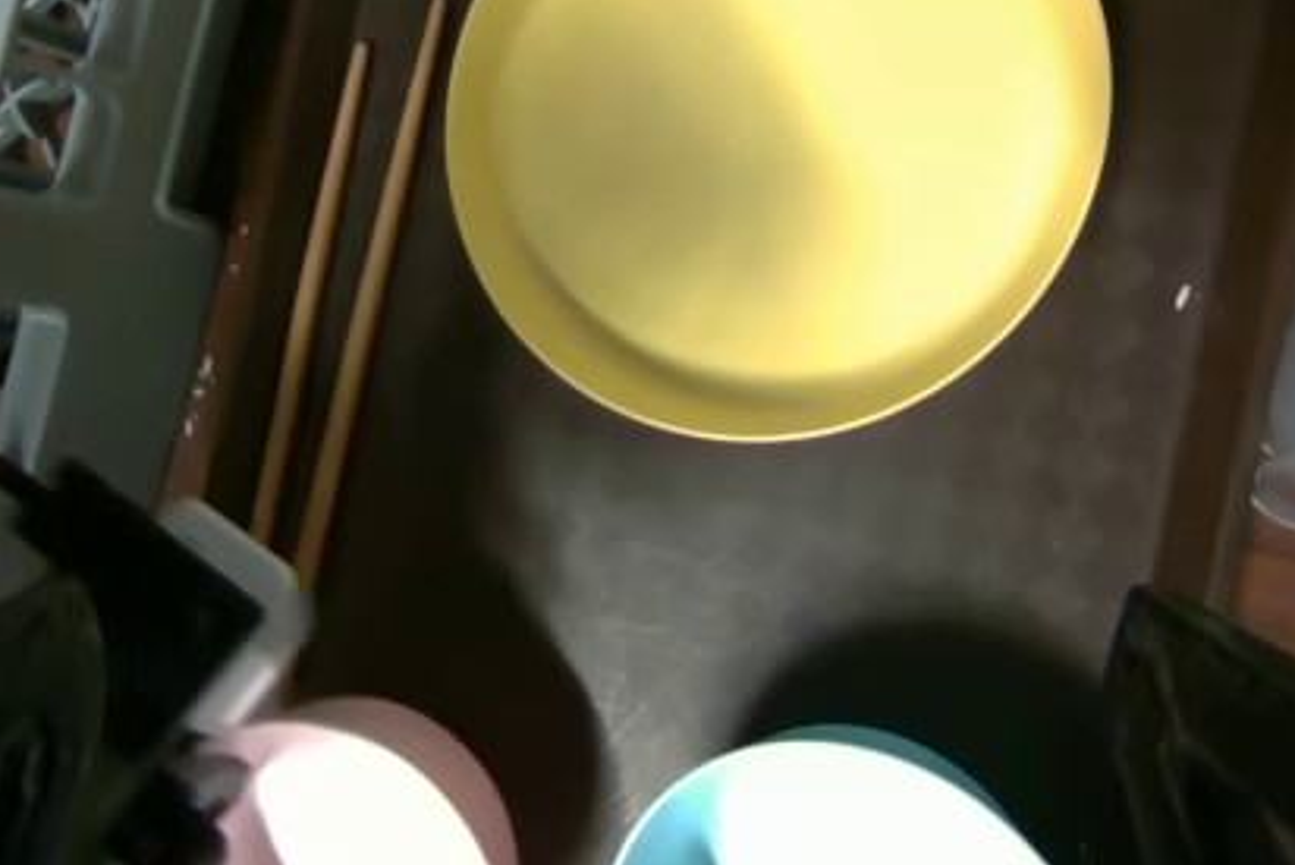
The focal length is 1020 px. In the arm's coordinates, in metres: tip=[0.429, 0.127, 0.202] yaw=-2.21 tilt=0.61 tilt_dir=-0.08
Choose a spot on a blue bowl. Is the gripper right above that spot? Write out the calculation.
Blue bowl: at (834, 794)
Going straight down, the gripper lands at: (849, 479)
Error right in the image ≈ -0.003 m
Error up in the image ≈ -0.082 m
Image right, in the arm's axes = (cos(yaw), sin(yaw)) = (cos(-2.21), sin(-2.21)) = (-0.597, -0.803)
Image up, in the arm's axes = (-sin(yaw), cos(yaw)) = (0.803, -0.597)
Move = error right × image right + error up × image up = -0.003 × (-0.597, -0.803) + (-0.082) × (0.803, -0.597) = (-0.064, 0.051) m
Goal = tip + move = (0.429, 0.127) + (-0.064, 0.051) = (0.365, 0.178) m
Length of the move = √((-0.064)² + 0.051²) = 0.082 m
Lined up (within 0.02 m)? 0.082 ≥ 0.02, so no
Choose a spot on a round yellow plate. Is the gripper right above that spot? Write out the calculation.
Round yellow plate: at (777, 95)
Going straight down, the gripper lands at: (849, 479)
Error right in the image ≈ -0.019 m
Error up in the image ≈ 0.111 m
Image right, in the arm's axes = (cos(yaw), sin(yaw)) = (cos(-2.21), sin(-2.21)) = (-0.597, -0.803)
Image up, in the arm's axes = (-sin(yaw), cos(yaw)) = (0.803, -0.597)
Move = error right × image right + error up × image up = -0.019 × (-0.597, -0.803) + 0.111 × (0.803, -0.597) = (0.100, -0.051) m
Goal = tip + move = (0.429, 0.127) + (0.100, -0.051) = (0.529, 0.076) m
Length of the move = √(0.100² + (-0.051)²) = 0.112 m
Lined up (within 0.02 m)? 0.112 ≥ 0.02, so no
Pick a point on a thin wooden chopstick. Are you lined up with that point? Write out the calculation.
Thin wooden chopstick: at (297, 353)
Going straight down, the gripper lands at: (849, 479)
Error right in the image ≈ -0.186 m
Error up in the image ≈ 0.036 m
Image right, in the arm's axes = (cos(yaw), sin(yaw)) = (cos(-2.21), sin(-2.21)) = (-0.597, -0.803)
Image up, in the arm's axes = (-sin(yaw), cos(yaw)) = (0.803, -0.597)
Move = error right × image right + error up × image up = -0.186 × (-0.597, -0.803) + 0.036 × (0.803, -0.597) = (0.140, 0.128) m
Goal = tip + move = (0.429, 0.127) + (0.140, 0.128) = (0.569, 0.255) m
Length of the move = √(0.140² + 0.128²) = 0.190 m
Lined up (within 0.02 m)? 0.190 ≥ 0.02, so no
